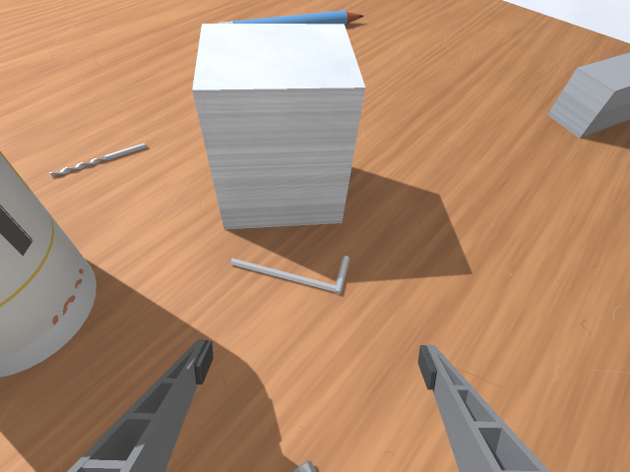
Left or right: where is the block located at 279,120 relative to the jaws?
Left.
Left or right: which way must the jaws travel to line up with the marker?
Left.
Robot, how far are your fingertips from the hex key (cm)? A rough figure will do. Say it as you would aloud.
Five centimetres.
Estimate the left/right move needed to align the gripper with the drill bit located at 98,160. Measure in cm. A rough figure will do. Say it as you would aloud.
Left: fourteen centimetres.
